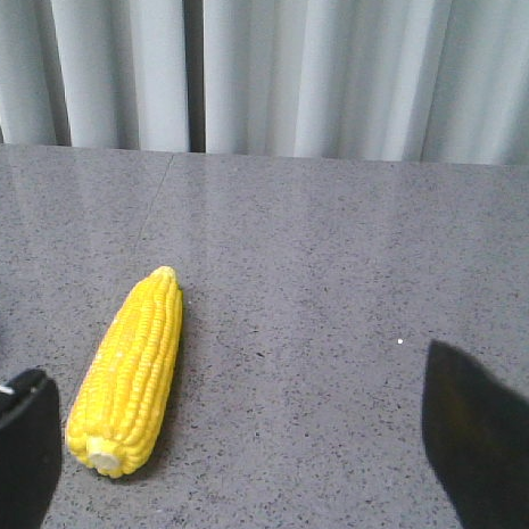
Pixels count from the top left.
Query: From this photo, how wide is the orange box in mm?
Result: Not found
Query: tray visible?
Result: No
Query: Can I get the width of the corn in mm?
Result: About 51 millimeters
